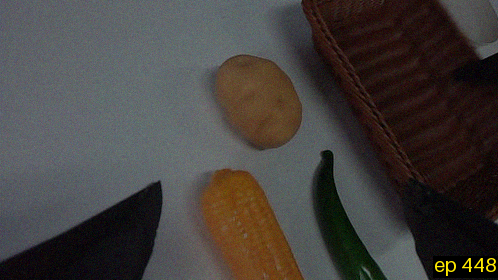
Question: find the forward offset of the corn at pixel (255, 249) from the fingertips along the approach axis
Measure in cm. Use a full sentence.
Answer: The along-axis distance from the fingertips to the corn at pixel (255, 249) works out to 11 centimetres.

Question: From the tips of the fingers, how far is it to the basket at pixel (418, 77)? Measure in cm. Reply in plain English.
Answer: Distance from the fingertips to the basket at pixel (418, 77): 42 centimetres.

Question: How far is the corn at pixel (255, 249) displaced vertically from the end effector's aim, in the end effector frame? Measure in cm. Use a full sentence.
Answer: In the gripper frame, the vertical correction needed to align with the corn at pixel (255, 249) is 12 centimetres down.

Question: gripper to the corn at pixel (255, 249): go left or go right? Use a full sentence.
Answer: In the photo, the corn at pixel (255, 249) is found to the left of the gripper.

